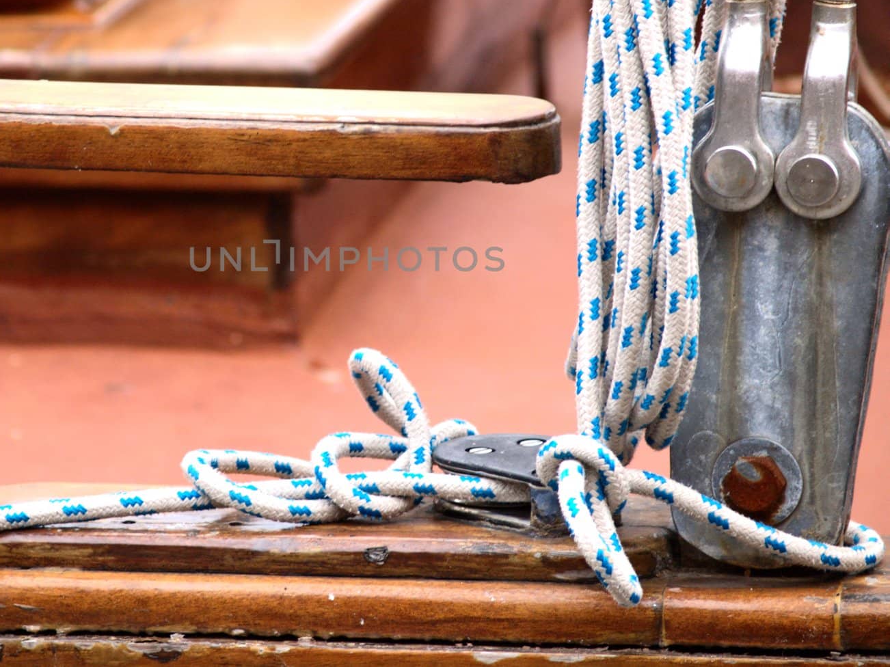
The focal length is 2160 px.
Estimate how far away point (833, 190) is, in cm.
78.5
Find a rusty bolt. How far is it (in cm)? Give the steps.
Position in the image: (754, 486)
Opposite edges: (735, 461), (776, 513)
Apparent size = √((776 - 735)² + (513 - 461)²) = 66 px
Actual size ≈ 2.5 cm
Depth = focal length · actual size / apparent size = 2160 · 2.5 / 66 = 81.8 cm
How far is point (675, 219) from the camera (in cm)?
78.4
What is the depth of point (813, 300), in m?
0.803
